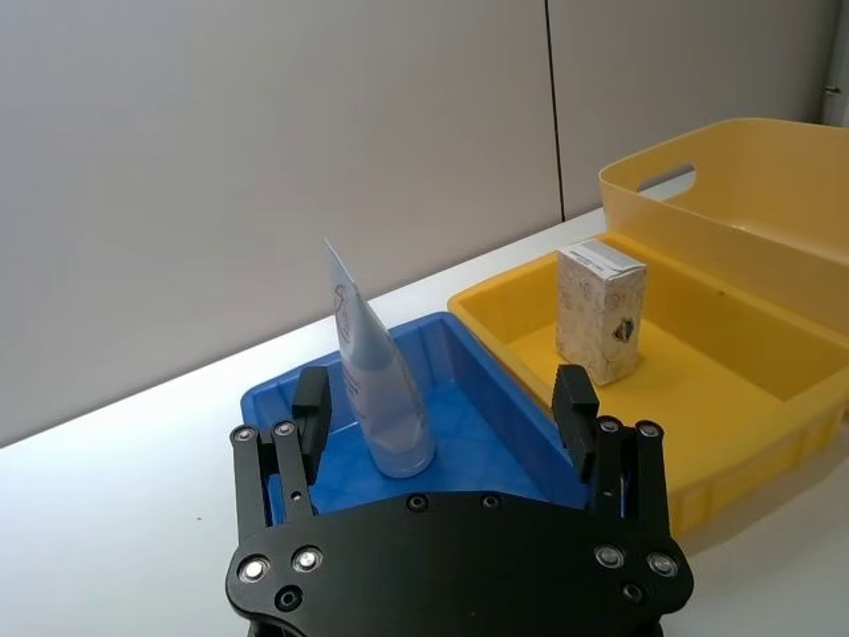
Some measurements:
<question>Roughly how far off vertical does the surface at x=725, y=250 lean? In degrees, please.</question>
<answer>Around 3°.</answer>
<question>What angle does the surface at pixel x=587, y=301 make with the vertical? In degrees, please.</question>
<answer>Around 3°.</answer>
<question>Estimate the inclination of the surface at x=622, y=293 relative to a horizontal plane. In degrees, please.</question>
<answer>Around 89°.</answer>
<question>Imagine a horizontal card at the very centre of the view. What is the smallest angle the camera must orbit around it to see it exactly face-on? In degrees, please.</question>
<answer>Around 56°.</answer>
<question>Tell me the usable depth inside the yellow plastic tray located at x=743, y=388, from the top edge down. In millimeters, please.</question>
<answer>Around 70 millimetres.</answer>
